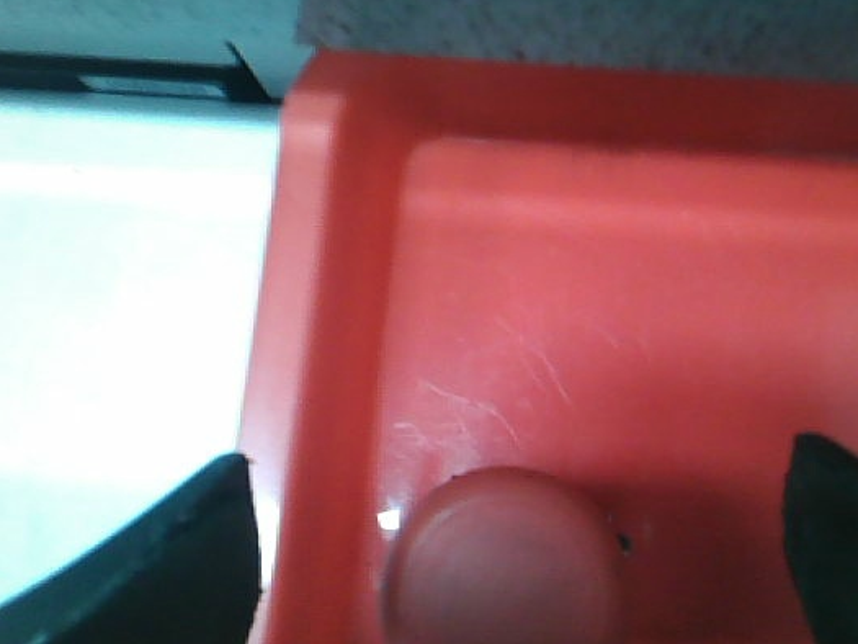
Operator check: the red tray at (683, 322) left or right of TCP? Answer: right
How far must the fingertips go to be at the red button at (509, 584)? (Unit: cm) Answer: roughly 1.4 centimeters
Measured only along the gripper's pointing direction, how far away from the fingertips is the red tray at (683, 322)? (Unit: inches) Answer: roughly 3.7 inches
